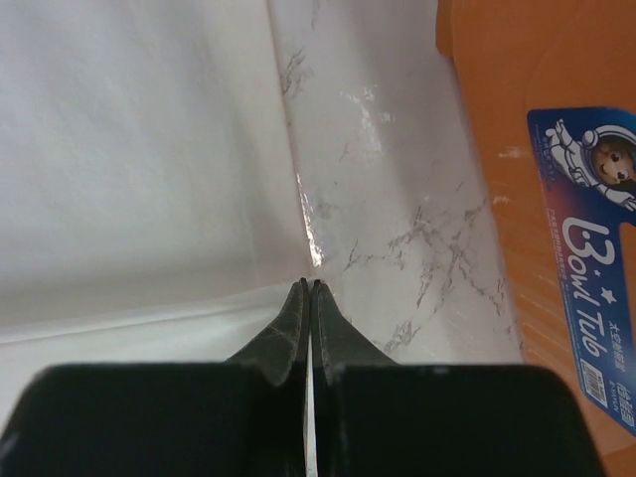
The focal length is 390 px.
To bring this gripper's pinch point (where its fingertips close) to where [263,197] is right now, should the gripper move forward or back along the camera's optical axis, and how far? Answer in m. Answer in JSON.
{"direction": "forward", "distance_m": 0.024}

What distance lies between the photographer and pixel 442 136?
184mm

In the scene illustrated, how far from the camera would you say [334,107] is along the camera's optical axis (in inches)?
6.67

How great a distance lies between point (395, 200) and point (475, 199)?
4.4cm

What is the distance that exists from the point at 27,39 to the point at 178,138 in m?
0.060

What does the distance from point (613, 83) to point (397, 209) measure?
0.351ft

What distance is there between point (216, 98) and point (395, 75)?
0.079 metres

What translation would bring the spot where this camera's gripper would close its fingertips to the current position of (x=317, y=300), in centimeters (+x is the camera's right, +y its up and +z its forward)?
(0.2, 0.1, -2.3)

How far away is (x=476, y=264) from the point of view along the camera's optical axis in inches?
8.20

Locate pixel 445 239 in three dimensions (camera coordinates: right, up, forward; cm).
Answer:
(6.7, 0.0, 20.0)

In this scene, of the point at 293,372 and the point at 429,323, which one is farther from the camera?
the point at 429,323

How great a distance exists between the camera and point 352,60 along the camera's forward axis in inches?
6.52

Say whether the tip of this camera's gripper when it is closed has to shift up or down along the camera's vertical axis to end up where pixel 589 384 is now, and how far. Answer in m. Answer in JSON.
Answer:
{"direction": "down", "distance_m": 0.036}

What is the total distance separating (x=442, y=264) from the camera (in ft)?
0.667

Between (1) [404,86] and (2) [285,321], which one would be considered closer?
(2) [285,321]

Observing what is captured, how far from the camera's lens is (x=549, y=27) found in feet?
0.332

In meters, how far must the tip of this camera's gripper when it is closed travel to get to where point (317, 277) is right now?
0.040

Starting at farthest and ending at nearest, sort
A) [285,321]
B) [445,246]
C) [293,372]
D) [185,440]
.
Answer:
[445,246]
[285,321]
[293,372]
[185,440]

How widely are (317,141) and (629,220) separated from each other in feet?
0.377

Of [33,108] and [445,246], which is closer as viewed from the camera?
[33,108]

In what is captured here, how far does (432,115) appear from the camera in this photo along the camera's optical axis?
180 mm

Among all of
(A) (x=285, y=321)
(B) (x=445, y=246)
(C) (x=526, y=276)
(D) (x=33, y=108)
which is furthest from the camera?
(B) (x=445, y=246)

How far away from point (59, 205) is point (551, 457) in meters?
0.177

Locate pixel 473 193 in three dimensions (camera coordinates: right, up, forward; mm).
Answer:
(80, 23, 196)

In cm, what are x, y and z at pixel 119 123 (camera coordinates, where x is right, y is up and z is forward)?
(-7.7, 4.6, 15.2)

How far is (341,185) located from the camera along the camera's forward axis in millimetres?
179

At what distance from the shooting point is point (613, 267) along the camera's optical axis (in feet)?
0.365
